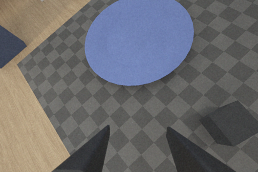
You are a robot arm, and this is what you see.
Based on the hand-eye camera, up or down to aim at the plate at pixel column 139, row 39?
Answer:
up
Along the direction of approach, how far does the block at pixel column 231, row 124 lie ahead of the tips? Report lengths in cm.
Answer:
2.6
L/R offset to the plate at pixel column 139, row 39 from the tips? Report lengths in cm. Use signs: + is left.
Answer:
-1.1
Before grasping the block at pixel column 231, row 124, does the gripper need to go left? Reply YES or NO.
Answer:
NO
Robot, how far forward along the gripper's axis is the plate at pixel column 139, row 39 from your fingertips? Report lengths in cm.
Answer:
18.9
